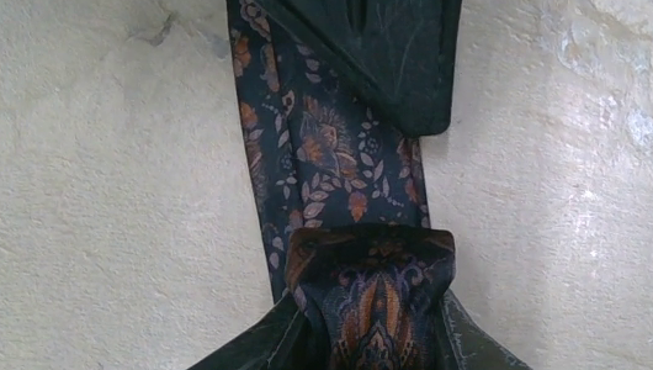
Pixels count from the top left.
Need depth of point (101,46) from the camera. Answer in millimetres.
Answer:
About 180 millimetres from the camera.
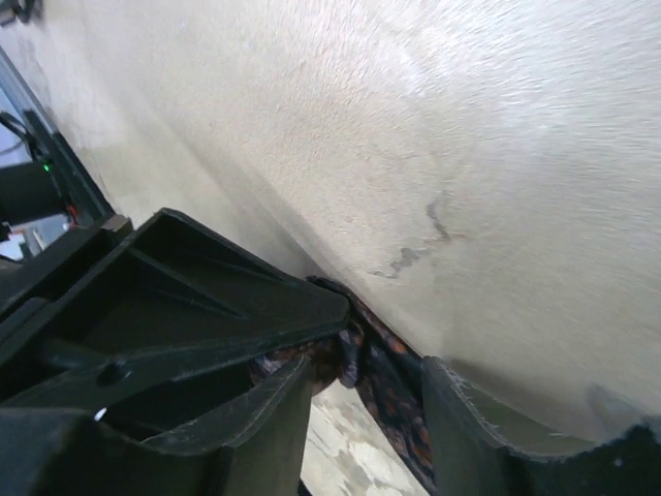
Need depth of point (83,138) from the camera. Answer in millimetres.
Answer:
About 430 millimetres from the camera.
